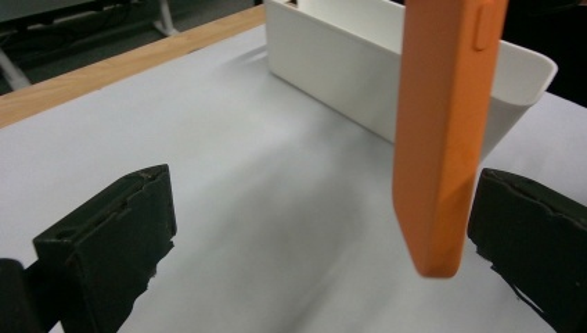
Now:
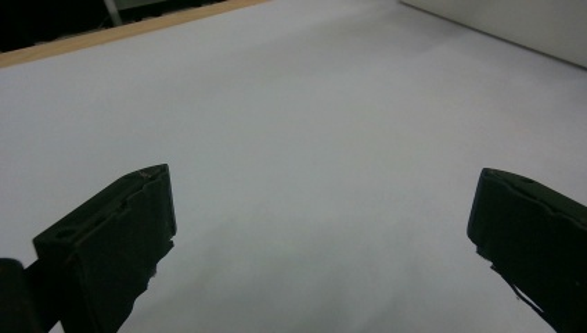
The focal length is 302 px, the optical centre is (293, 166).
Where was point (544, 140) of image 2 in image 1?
[387, 299]
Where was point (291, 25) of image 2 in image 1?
[138, 125]
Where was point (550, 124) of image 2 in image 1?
[397, 269]
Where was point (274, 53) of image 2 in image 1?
[105, 182]
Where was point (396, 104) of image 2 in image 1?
[236, 262]
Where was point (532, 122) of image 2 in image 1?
[379, 269]
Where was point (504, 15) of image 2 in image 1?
[365, 110]
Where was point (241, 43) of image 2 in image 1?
[65, 167]
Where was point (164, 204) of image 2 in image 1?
on the gripper
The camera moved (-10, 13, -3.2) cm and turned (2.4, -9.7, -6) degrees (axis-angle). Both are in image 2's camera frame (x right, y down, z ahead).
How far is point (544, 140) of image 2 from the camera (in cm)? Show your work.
Match in image 1: (387, 299)
Lens distortion: small
With the camera's turn undone = (387, 299) rotated by (-2.4, 9.7, 6) degrees = (432, 337)
Parallax in y = 337 - 140 = 197 px
Pixels from centre = 337 - 166 = 171 px
Depth = (focal length · move down - pixels from centre · move ahead) / parallax = (302 · 13 - 171 · (-3.2)) / 197 = (3926 - (-547.2)) / 197 = 4473.2 / 197 = 22.7 cm
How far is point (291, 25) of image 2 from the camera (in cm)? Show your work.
Match in image 1: (138, 125)
Lens distortion: small
With the camera's turn undone = (138, 125) rotated by (-2.4, 9.7, 6) degrees = (203, 128)
Parallax in y = 128 - 25 = 103 px
Pixels from centre = 128 - 166 = -38 px
Depth = (focal length · move down - pixels from centre · move ahead) / parallax = (302 · 13 - (-38) · (-3.2)) / 103 = (3926 - 121.6) / 103 = 3804.4 / 103 = 36.9 cm
